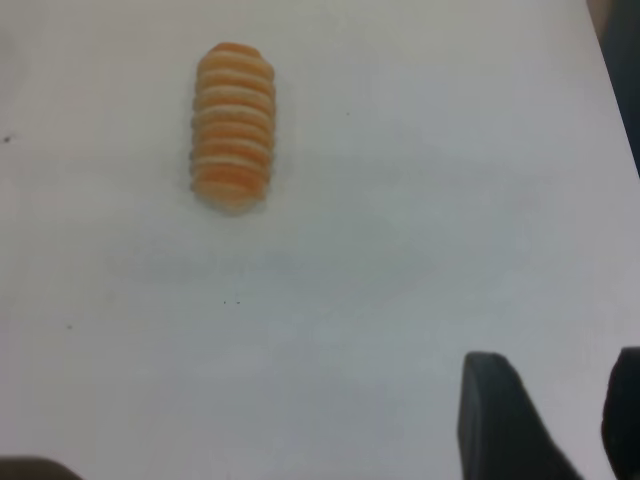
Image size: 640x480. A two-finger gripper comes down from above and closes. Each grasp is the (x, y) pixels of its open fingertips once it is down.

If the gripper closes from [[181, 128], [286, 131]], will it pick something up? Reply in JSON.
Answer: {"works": true}

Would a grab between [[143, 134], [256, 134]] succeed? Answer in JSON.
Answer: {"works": false, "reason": "finger_hits_object"}

